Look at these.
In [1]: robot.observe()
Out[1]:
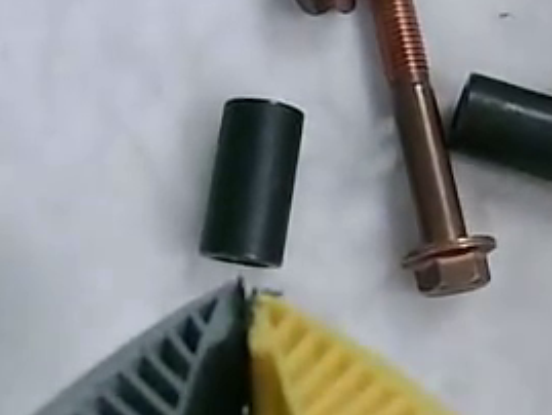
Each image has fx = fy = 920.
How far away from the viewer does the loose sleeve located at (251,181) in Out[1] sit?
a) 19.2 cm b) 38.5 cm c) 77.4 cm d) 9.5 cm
a
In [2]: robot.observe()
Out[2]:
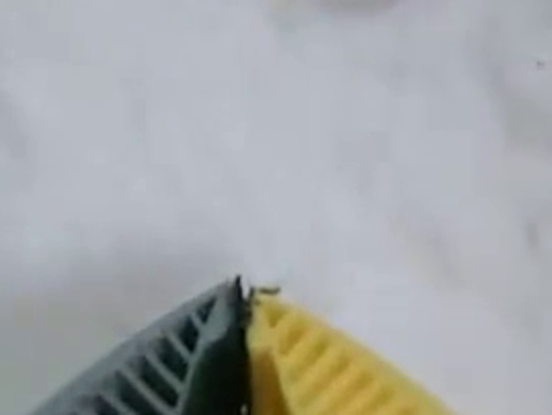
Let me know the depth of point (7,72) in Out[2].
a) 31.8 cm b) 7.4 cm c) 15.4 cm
c
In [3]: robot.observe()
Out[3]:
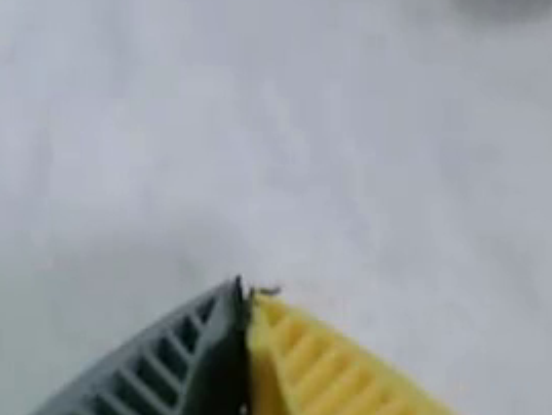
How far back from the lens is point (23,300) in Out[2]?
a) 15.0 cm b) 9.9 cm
a
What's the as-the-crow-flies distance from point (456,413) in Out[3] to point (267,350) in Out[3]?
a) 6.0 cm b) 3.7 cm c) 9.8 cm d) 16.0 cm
b
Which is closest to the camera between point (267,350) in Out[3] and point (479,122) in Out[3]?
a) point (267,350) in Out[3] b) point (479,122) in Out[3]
a
